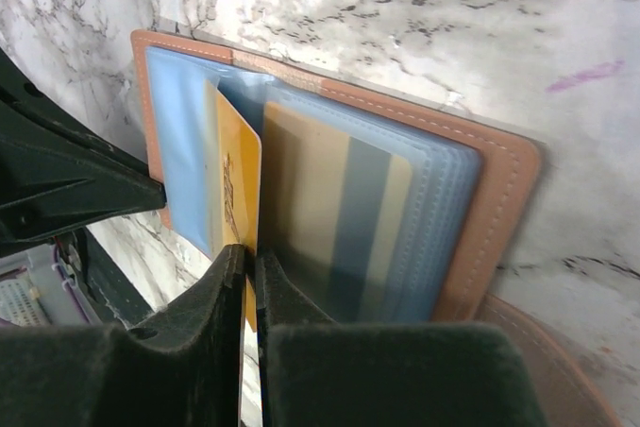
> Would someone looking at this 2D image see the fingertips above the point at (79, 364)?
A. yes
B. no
A
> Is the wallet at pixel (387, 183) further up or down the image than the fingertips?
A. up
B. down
A
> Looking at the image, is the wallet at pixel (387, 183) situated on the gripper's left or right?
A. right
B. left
A
